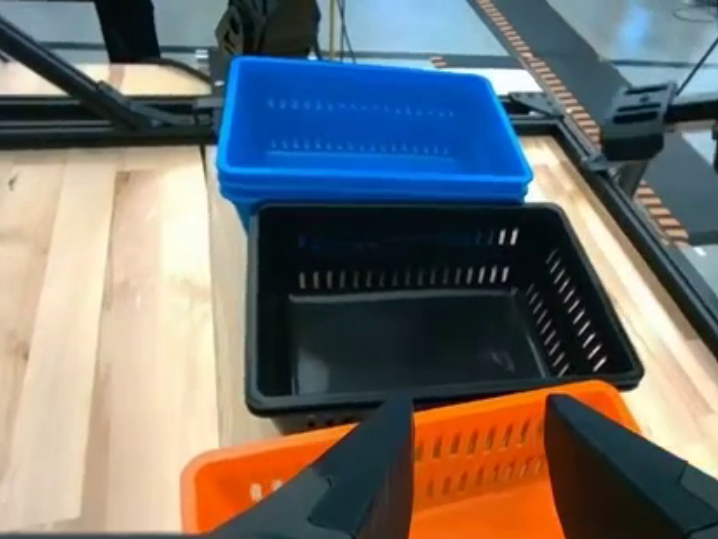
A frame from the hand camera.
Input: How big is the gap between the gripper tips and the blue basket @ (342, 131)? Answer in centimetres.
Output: ~30.2 cm
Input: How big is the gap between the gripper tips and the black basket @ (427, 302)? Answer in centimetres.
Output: ~21.2 cm
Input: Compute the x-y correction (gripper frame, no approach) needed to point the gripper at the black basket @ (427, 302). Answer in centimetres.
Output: left by 1.4 cm / down by 4.8 cm
